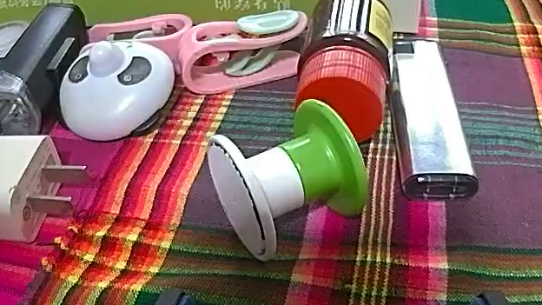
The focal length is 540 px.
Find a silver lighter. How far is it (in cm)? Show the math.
Position in the image: (432, 123)
Edges: (395, 124), (458, 115)
Size in the image = sqrt((458 - 395)**2 + (124 - 115)**2) = 64 px
Real size ~ 2.1 cm
Distance = focal length * real size / size in the image = 540 * 2.1 / 64 = 17.7 cm
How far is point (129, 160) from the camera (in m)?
0.17
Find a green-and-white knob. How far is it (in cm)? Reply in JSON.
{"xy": [289, 175], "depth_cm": 12.8}
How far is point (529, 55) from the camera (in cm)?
21.6
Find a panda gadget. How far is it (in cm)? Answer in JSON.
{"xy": [115, 89], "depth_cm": 17.0}
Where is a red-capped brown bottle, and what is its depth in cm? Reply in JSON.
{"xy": [346, 62], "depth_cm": 15.8}
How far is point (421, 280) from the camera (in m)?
0.13
